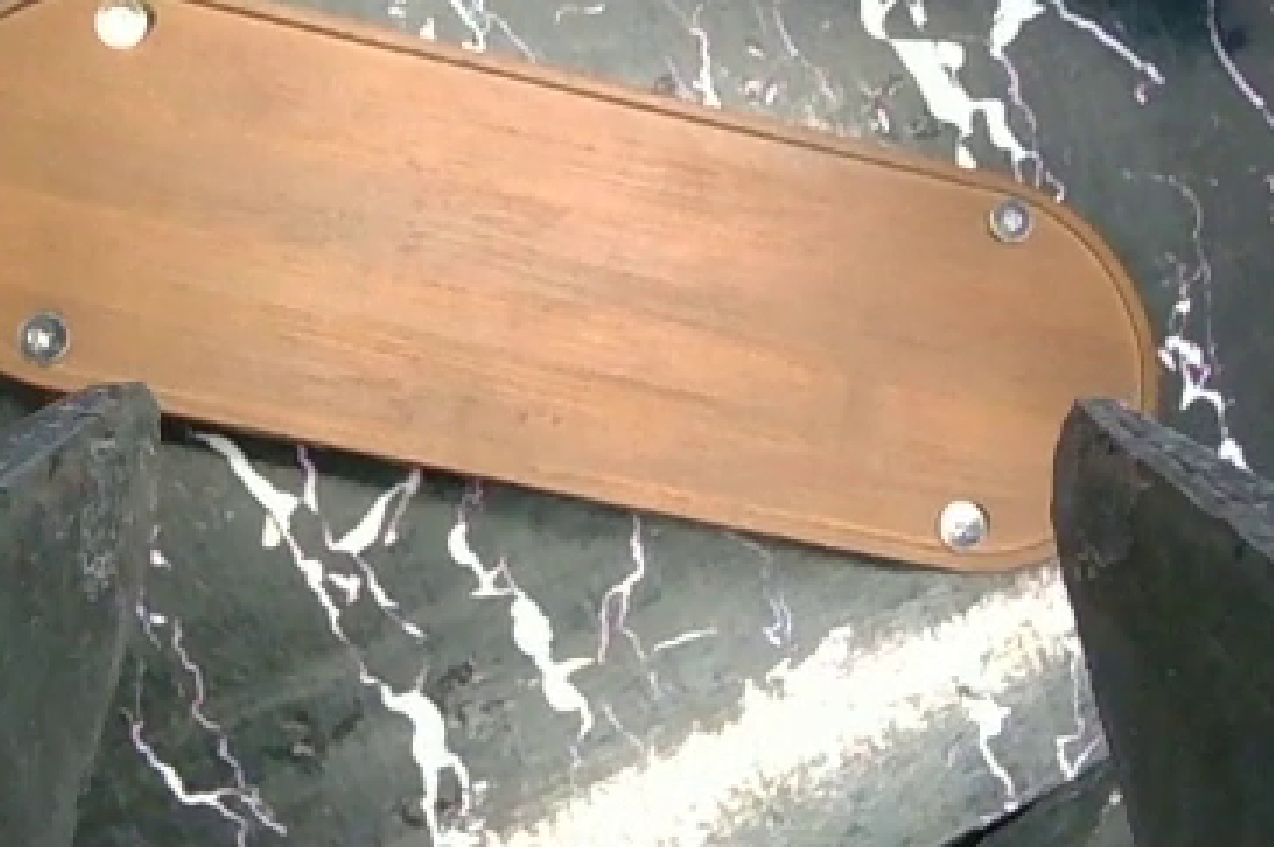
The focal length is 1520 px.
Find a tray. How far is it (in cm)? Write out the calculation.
Pixel: (516, 264)
Edges: (475, 474), (560, 74)
Size in pixels = √((560 − 475)² + (474 − 74)²) = 409 px
Actual size ≈ 9.9 cm
Depth = focal length × actual size ÷ size in pixels = 1520 × 9.9 ÷ 409 = 36.8 cm
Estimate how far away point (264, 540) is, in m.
0.36
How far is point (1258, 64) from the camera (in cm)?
44.1
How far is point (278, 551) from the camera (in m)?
0.36
